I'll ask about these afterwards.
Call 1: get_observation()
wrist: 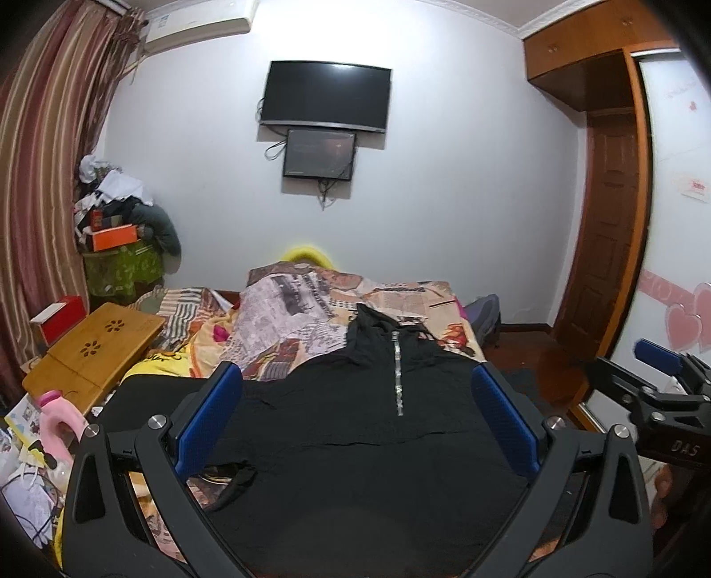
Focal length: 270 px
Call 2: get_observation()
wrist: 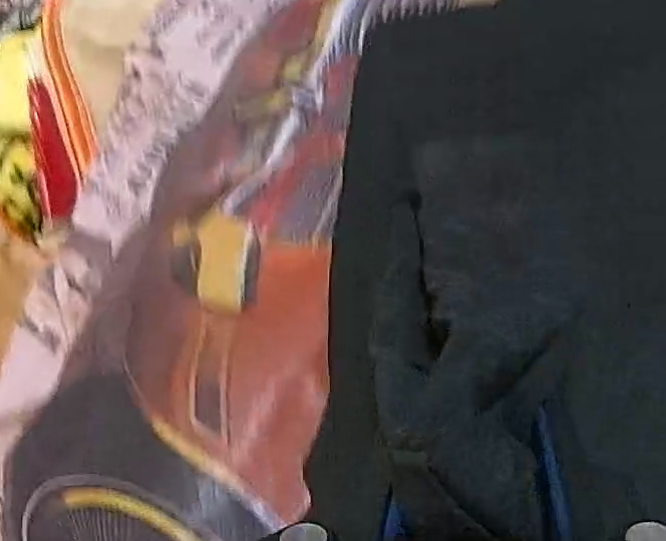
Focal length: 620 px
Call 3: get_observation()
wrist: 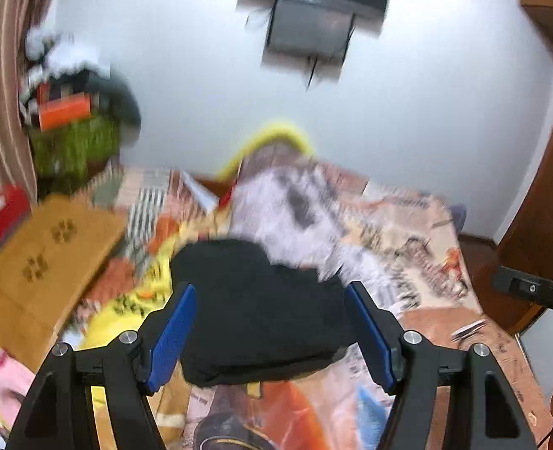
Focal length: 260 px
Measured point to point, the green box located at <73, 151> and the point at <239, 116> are 89.6 cm apart.
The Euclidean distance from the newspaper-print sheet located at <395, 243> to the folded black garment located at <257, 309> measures 47.4 cm.
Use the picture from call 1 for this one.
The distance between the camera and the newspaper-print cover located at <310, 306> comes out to 81.0 cm.
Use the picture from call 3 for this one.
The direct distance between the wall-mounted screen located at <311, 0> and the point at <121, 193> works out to 119.1 cm.
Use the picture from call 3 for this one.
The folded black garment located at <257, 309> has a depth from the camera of 35.7 cm.
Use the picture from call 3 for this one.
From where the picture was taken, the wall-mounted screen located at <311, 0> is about 85.9 cm away.
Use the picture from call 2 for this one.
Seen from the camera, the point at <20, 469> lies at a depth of 20.3 cm.
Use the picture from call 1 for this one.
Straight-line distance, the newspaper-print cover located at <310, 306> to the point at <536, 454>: 77.4 cm.
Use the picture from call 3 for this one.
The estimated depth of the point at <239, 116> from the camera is 129.4 cm.
